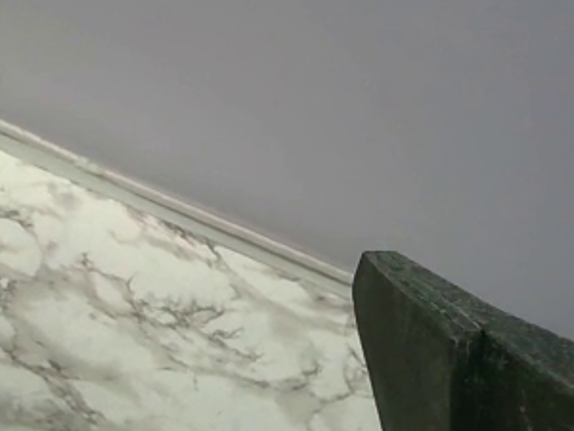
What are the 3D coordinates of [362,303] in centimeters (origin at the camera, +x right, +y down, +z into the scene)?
(1.4, 1.7, 15.0)

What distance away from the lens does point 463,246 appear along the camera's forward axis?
75.1 cm

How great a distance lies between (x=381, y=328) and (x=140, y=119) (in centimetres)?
65.1

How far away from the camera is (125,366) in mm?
673

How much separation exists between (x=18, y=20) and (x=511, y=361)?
0.71 meters

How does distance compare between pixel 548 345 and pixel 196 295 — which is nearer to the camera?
pixel 548 345

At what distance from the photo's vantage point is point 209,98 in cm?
71.2

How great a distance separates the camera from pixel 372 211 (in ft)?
2.47

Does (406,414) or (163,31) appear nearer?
(406,414)

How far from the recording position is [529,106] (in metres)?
0.62

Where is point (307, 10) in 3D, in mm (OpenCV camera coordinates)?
(16, -167, 616)

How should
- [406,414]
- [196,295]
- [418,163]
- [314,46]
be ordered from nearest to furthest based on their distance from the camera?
1. [406,414]
2. [314,46]
3. [418,163]
4. [196,295]

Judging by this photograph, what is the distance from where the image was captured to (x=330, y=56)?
0.64 metres

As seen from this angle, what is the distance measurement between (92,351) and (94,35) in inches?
11.68

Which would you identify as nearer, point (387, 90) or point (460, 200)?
point (387, 90)

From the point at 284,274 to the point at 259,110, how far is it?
17.9cm

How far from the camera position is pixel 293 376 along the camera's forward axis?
71.7 cm

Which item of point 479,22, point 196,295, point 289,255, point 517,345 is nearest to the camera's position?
point 517,345

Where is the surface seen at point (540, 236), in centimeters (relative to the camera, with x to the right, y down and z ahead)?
(22.3, 1.7, 71.6)

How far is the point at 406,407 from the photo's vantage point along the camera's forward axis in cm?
12.7

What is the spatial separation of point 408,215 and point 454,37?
0.20 metres

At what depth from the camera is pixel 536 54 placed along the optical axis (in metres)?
0.59

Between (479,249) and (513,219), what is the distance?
0.05m
